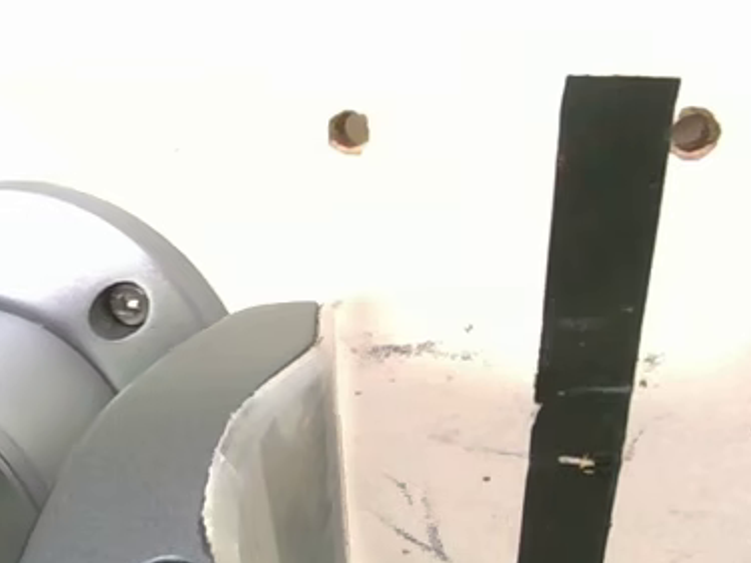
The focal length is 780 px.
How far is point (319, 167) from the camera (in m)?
0.160
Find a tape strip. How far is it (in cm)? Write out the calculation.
Pixel: (589, 363)
Endpoints: (540, 348), (637, 362)
Apparent span = sqrt((637 - 540)^2 + (362 - 348)^2) = 98 px
Actual span ≈ 2.0 cm
Distance = focal length * actual span / apparent span = 780 * 2.0 / 98 = 15.9 cm
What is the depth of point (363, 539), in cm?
20.0
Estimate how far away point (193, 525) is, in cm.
7.7
